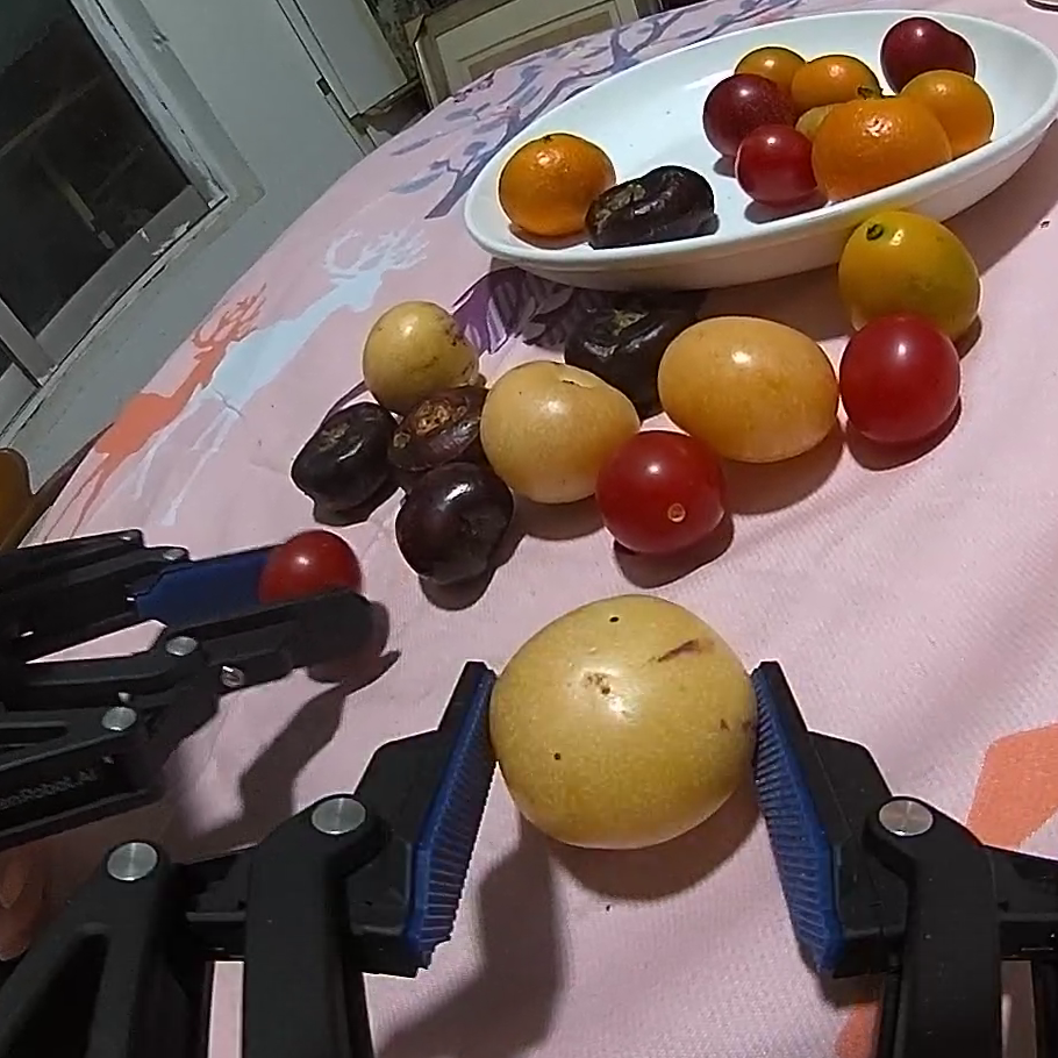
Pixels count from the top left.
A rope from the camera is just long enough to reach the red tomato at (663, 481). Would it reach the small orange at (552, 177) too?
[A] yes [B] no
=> B
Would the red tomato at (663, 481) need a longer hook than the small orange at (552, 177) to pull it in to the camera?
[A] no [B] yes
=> A
